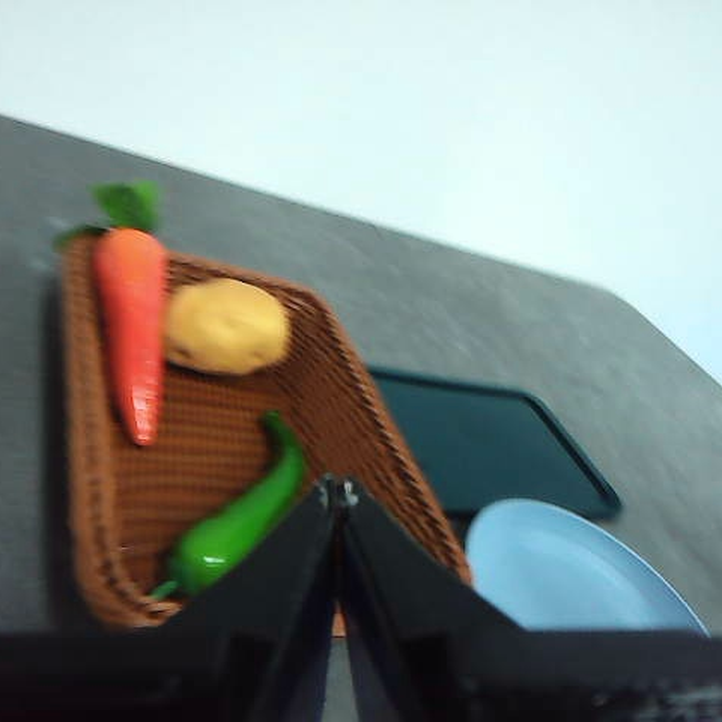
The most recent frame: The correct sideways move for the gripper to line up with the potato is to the left.
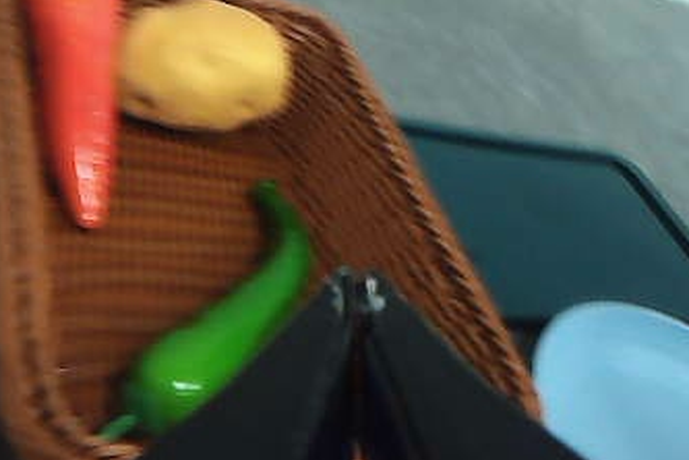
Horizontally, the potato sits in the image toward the left.
